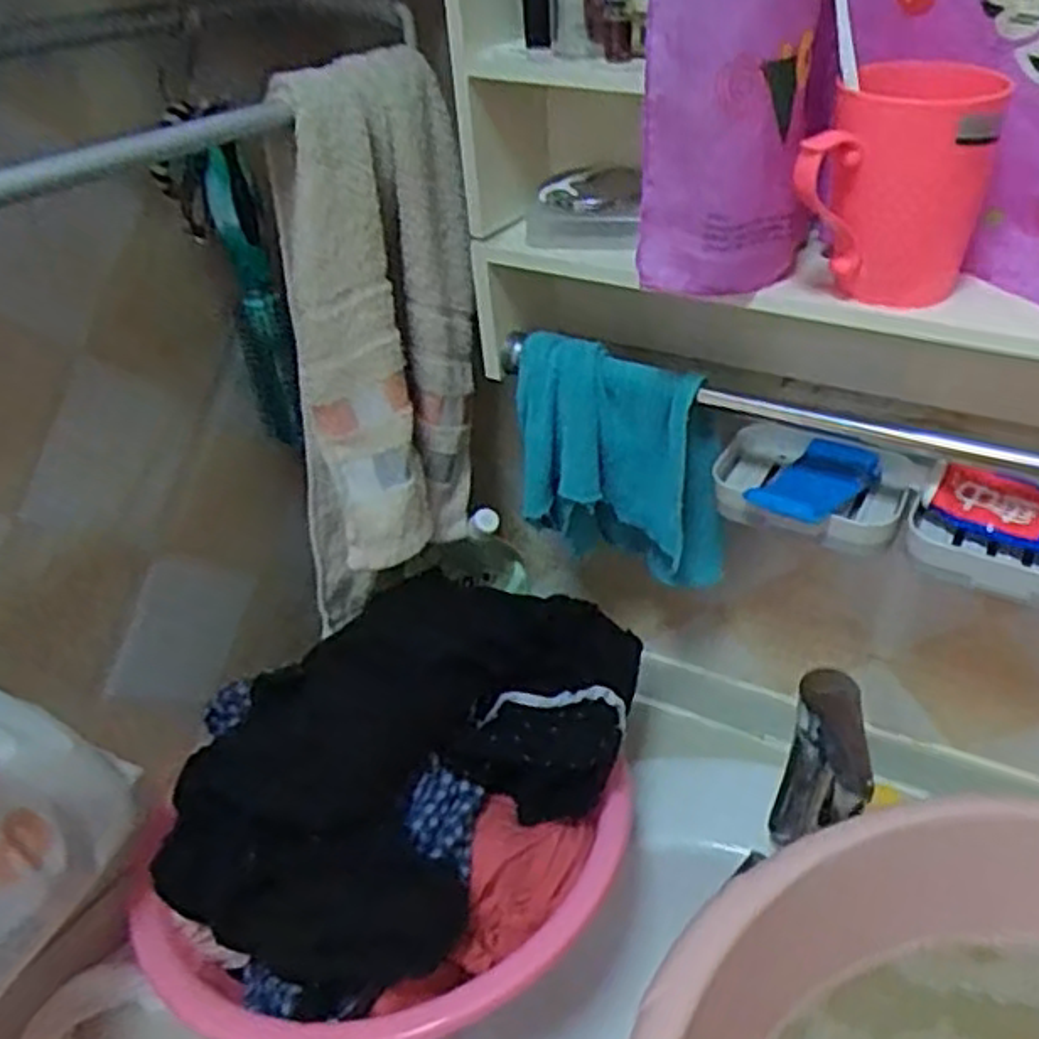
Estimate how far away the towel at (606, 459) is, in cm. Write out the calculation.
Edges: (525, 336), (714, 584)
True size ≈ 22.1 cm
Size in pixels = sqrt((714 - 525)^2 + (584 - 336)^2) = 312 px
Focal length ≈ 940 px
Depth = focal length * true size / size in pixels = 940 * 22.1 / 312 = 66.6 cm
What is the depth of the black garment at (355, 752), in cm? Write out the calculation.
Edges: (220, 946), (572, 597)
True size ≈ 34.8 cm
Size in pixels = sqrt((572 - 220)^2 + (946 - 597)^2) = 496 px
Depth = focal length * true size / size in pixels = 940 * 34.8 / 496 = 66.0 cm
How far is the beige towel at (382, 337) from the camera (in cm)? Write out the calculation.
Edges: (348, 55), (404, 563)
True size ≈ 34.0 cm
Size in pixels = sqrt((404 - 348)^2 + (563 - 55)^2) = 511 px
Depth = focal length * true size / size in pixels = 940 * 34.0 / 511 = 62.5 cm
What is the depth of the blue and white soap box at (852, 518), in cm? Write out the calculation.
Edges: (715, 462), (909, 509)
True size ≈ 13.5 cm
Size in pixels = sqrt((909 - 715)^2 + (509 - 462)^2) = 200 px
Depth = focal length * true size / size in pixels = 940 * 13.5 / 200 = 63.5 cm
